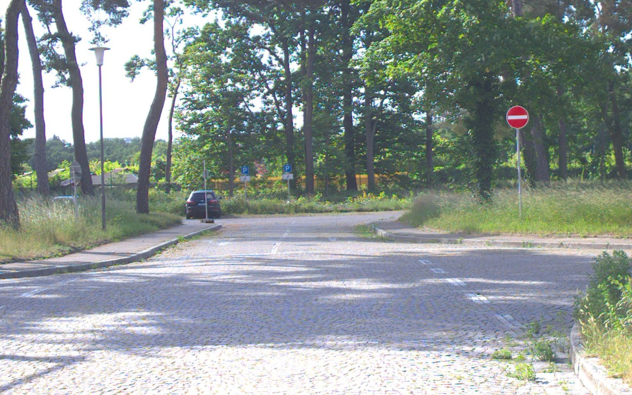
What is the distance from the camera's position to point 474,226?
40.6m

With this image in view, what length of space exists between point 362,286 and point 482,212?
831 inches

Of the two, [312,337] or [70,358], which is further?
[312,337]

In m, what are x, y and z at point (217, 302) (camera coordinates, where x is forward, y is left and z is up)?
(18.72, 1.26, -1.34)

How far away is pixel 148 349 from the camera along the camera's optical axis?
13.7m

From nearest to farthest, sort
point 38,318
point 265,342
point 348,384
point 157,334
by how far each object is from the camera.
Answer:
point 348,384
point 265,342
point 157,334
point 38,318

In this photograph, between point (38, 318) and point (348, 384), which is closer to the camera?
point (348, 384)

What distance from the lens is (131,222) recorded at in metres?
44.2

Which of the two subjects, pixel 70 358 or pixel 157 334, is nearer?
pixel 70 358

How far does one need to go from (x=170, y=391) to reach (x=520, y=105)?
2840 cm

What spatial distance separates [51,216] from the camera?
36885mm

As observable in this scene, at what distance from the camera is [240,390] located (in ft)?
35.0

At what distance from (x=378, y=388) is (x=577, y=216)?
85.9ft

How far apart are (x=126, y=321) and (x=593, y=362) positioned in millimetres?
6988

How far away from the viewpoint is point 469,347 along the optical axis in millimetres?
13264

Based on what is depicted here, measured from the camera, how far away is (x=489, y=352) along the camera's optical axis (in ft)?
42.4

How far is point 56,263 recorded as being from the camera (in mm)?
30098

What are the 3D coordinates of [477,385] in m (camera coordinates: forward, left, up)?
(11.00, -1.22, -1.41)

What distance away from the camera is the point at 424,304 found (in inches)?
699

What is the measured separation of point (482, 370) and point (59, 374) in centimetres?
348

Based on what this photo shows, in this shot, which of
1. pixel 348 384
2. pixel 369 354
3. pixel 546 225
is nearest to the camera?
pixel 348 384

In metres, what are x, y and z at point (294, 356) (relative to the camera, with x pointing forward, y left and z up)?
(12.73, 0.18, -1.37)

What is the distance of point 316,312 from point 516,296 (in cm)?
302
